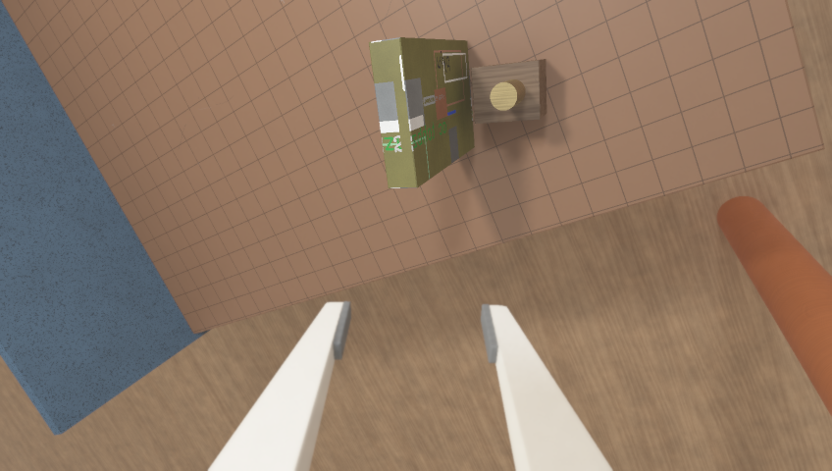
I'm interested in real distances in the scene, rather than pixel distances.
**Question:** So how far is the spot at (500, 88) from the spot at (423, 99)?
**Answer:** Roughly 71 millimetres

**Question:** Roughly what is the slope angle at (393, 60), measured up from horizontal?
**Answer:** Roughly 0°

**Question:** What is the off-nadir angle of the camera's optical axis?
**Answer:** Roughly 30°

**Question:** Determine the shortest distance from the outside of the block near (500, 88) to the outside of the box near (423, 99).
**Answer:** Roughly 15 millimetres

